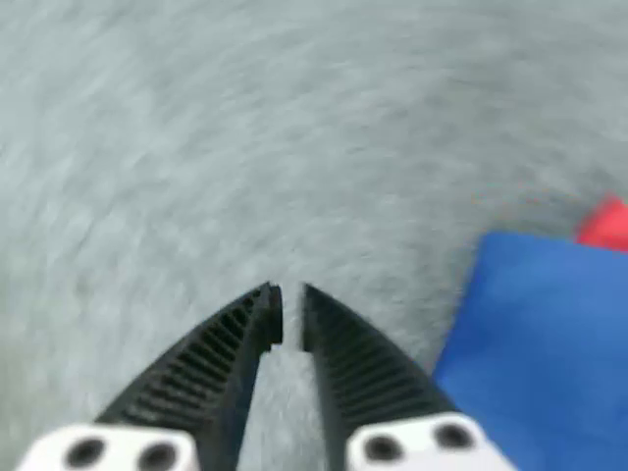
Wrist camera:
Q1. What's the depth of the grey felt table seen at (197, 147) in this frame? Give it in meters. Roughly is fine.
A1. About 0.30 m.

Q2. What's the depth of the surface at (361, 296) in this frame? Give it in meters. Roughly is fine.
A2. About 0.29 m.

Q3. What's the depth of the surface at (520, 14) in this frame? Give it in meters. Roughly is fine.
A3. About 0.28 m.

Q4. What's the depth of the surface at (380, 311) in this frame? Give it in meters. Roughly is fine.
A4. About 0.29 m.

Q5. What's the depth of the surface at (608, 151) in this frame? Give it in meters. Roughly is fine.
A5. About 0.28 m.

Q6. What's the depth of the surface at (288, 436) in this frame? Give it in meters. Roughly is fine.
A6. About 0.30 m.

